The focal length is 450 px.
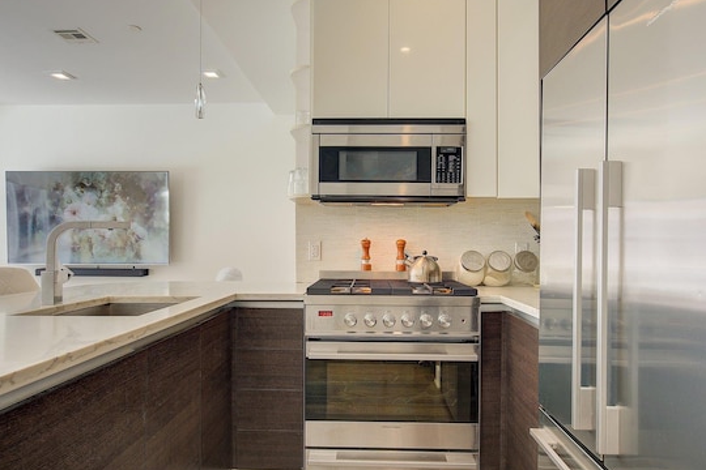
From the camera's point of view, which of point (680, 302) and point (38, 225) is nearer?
point (680, 302)

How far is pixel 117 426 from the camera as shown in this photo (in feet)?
3.48

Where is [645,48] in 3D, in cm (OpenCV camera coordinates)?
(55, -35, 85)

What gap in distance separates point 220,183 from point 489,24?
3415 mm

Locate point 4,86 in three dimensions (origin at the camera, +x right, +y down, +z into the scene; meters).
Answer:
(-3.33, -1.42, 4.40)

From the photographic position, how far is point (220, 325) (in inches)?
73.4

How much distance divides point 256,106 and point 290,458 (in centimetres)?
386

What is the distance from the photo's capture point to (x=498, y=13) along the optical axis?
2.30 metres

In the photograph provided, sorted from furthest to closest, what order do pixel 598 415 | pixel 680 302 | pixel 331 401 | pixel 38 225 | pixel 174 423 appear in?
pixel 38 225 > pixel 331 401 > pixel 174 423 > pixel 598 415 > pixel 680 302

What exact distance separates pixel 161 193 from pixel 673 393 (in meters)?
4.87

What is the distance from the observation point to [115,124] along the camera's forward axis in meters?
4.95

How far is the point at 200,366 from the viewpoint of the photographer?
165 cm

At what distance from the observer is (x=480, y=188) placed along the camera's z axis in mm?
2303

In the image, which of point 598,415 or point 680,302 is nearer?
point 680,302

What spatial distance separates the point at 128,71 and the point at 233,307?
2.94 metres

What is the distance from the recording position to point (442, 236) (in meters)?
2.65

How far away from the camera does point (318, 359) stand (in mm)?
1964

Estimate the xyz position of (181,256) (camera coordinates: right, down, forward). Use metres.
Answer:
(-1.85, 0.23, 4.91)

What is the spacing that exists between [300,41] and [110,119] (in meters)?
3.37

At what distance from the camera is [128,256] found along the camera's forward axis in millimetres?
4832

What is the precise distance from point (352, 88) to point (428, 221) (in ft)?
2.86

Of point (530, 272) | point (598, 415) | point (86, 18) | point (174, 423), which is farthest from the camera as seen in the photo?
point (86, 18)
